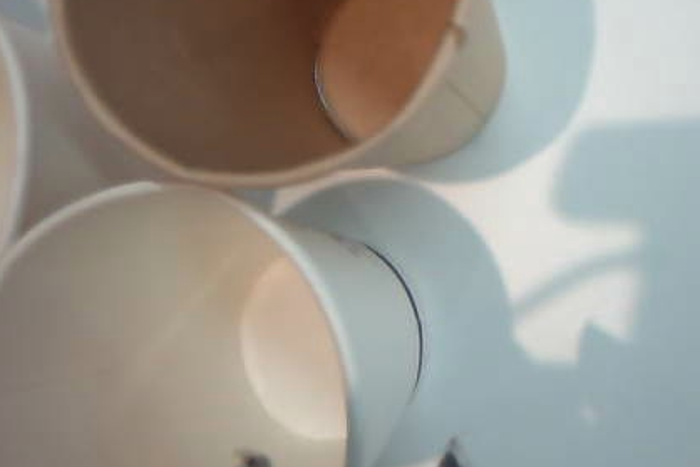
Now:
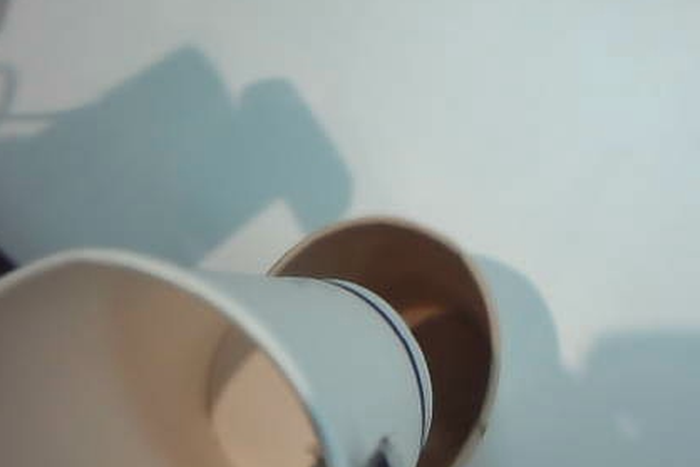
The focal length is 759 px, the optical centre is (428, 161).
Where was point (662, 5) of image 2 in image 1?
out of view
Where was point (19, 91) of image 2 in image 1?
out of view
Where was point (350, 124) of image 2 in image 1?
out of view
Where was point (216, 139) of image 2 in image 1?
out of view
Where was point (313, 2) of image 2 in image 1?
out of view
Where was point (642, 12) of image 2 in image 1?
out of view
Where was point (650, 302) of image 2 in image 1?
out of view
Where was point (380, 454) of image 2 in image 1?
on the gripper
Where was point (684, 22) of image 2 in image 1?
out of view
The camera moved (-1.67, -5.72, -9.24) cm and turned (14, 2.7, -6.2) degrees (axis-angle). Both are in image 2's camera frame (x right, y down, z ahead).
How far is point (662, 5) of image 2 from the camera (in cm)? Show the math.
Same point in image 1: out of view, so can't triangulate
Depth by eye ≈ 33.7 cm
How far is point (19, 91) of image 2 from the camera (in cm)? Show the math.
Same point in image 1: out of view, so can't triangulate
Depth by eye ≈ 38.3 cm
